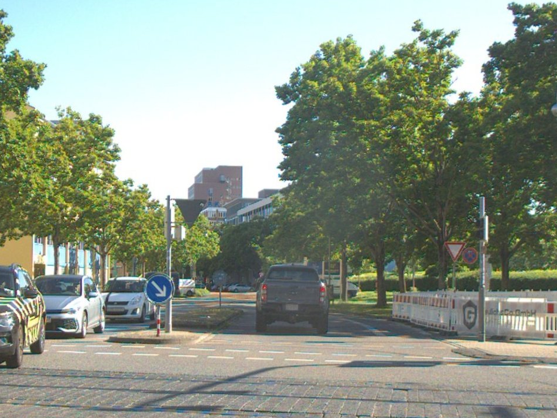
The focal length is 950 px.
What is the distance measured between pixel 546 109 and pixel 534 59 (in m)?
2.98

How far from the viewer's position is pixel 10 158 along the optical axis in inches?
1443

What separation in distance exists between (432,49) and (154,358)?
28.2 meters

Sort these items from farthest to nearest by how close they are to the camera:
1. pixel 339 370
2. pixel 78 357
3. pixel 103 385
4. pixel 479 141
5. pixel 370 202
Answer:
pixel 370 202 > pixel 479 141 > pixel 78 357 > pixel 339 370 > pixel 103 385

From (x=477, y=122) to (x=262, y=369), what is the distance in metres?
28.1

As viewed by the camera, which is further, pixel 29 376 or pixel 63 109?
pixel 63 109

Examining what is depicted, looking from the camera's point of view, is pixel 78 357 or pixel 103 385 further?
pixel 78 357

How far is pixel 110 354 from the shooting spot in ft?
55.8

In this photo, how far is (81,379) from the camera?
1239 centimetres

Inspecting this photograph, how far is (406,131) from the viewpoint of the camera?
43.3 meters

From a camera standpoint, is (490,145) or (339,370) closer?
(339,370)

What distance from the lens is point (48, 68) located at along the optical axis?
37.9 metres

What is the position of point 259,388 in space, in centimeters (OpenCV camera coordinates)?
(-24, 213, 1184)

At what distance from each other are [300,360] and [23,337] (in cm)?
494

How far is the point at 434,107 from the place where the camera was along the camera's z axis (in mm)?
38812

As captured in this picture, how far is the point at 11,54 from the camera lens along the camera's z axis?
34700mm

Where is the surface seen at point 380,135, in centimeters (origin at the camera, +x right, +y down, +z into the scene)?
(463, -318, 4413)

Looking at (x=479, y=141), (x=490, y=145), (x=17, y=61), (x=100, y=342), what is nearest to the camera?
(x=100, y=342)

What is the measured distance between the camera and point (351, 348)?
66.2ft

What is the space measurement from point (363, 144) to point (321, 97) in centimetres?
274

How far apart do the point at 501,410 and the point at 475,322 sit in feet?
57.1

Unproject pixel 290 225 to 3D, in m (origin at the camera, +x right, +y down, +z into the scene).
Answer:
(0.73, 1.04, 61.85)

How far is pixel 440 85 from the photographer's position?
4207 cm
